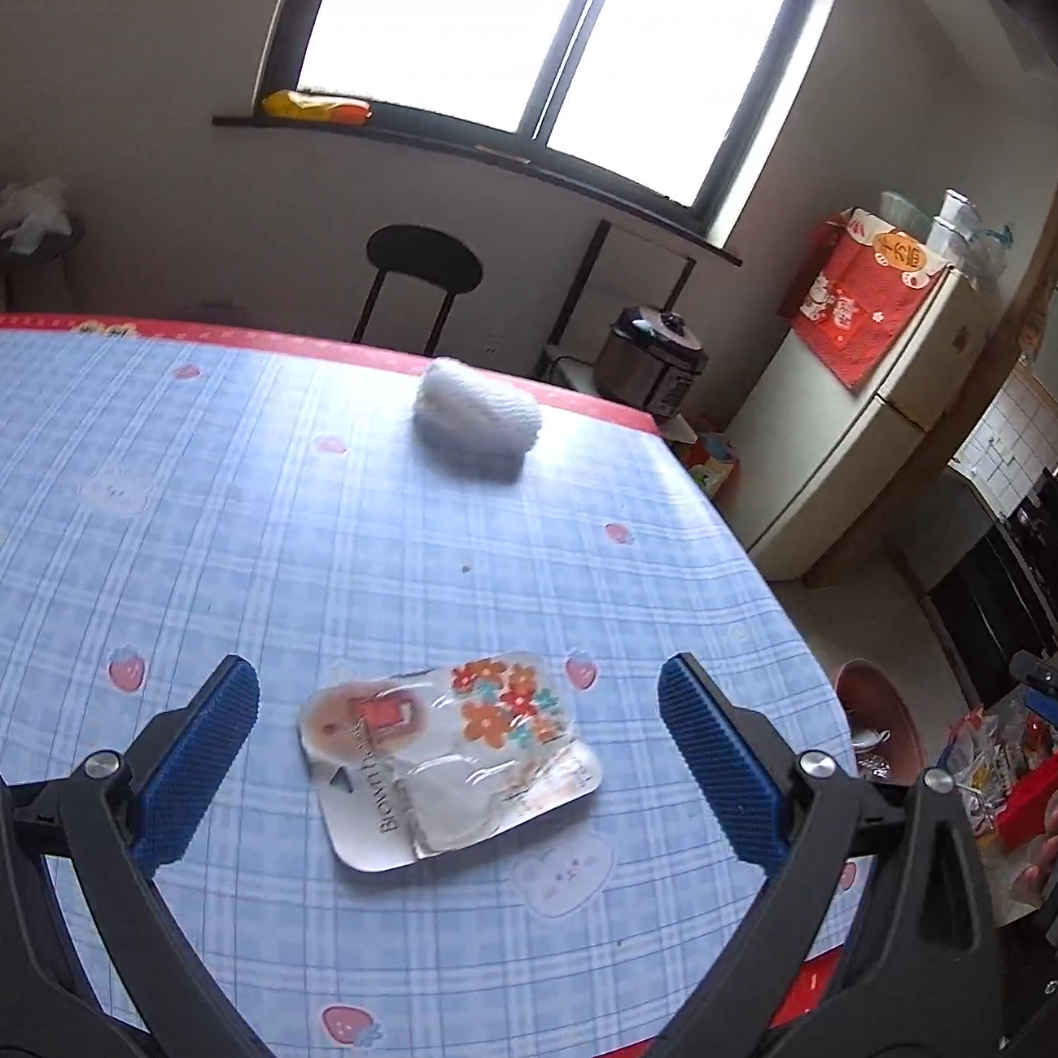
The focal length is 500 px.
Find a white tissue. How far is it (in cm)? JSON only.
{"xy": [480, 413], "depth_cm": 43.7}
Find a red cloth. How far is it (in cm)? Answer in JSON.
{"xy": [850, 321], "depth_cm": 111.7}
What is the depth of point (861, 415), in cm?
112.5
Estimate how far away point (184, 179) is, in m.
0.844
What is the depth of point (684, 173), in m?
1.224
